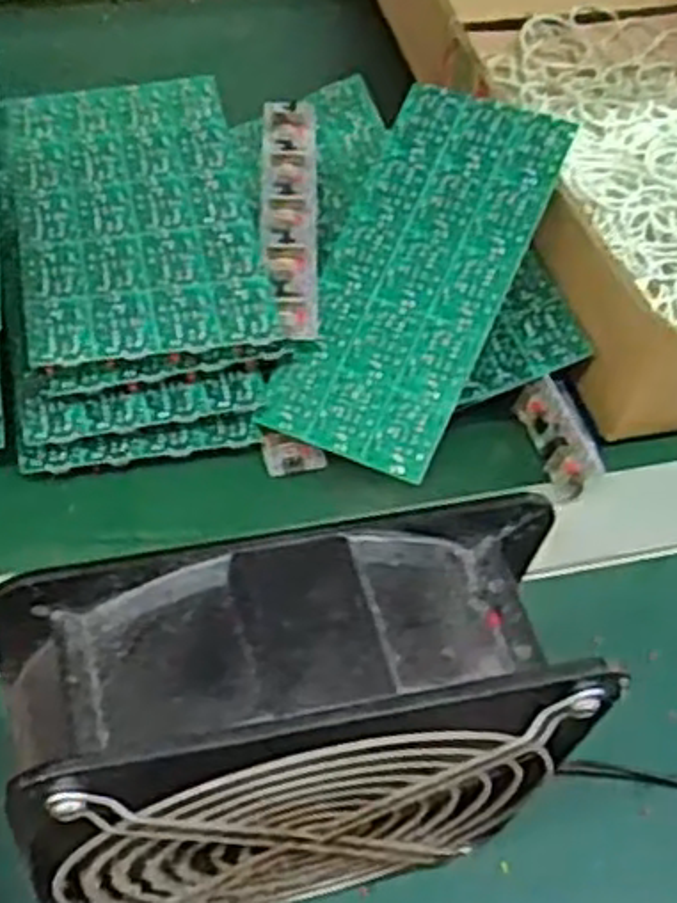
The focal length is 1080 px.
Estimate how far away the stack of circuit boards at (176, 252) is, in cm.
49.6
